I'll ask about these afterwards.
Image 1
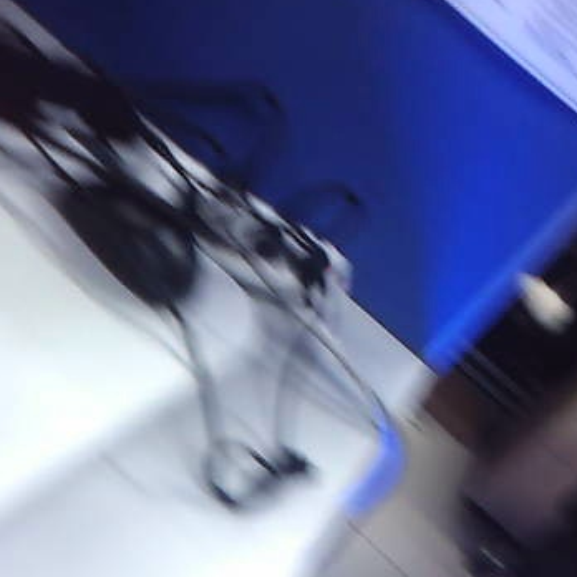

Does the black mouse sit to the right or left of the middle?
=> left
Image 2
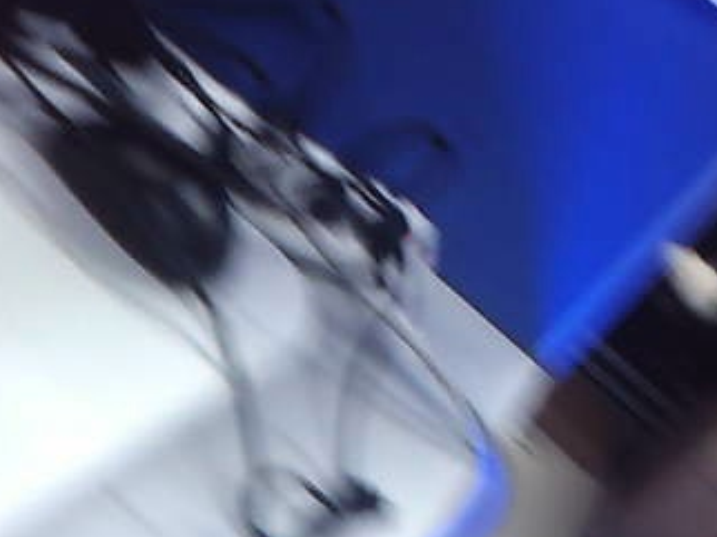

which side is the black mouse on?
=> left
